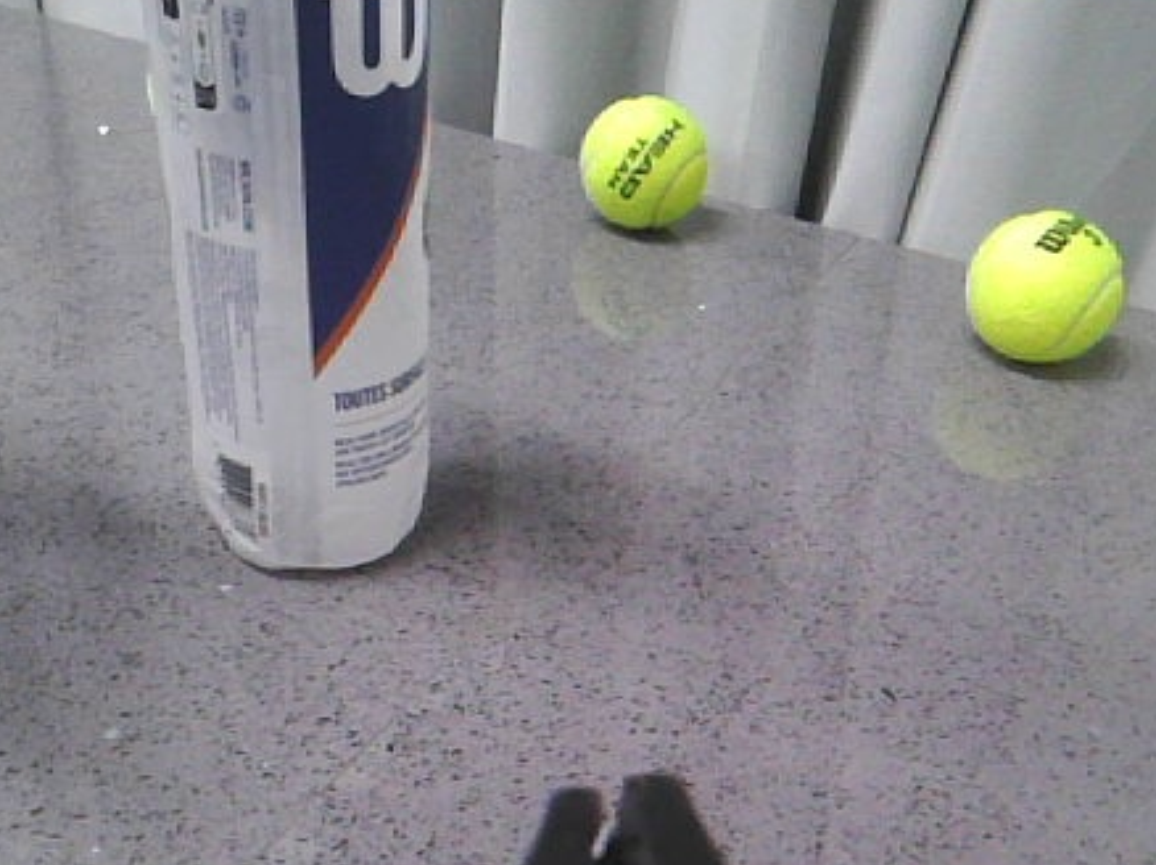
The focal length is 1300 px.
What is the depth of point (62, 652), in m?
0.377
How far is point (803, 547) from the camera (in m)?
0.461
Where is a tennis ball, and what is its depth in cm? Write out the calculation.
Location: (1041, 291)
Edge pixels: (1045, 212), (1045, 362)
Span in pixels = 362 - 212 = 150 px
Actual span: about 6.5 cm
Depth = focal length * actual span / span in pixels = 1300 * 6.5 / 150 = 56.3 cm
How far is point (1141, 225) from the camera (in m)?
0.681
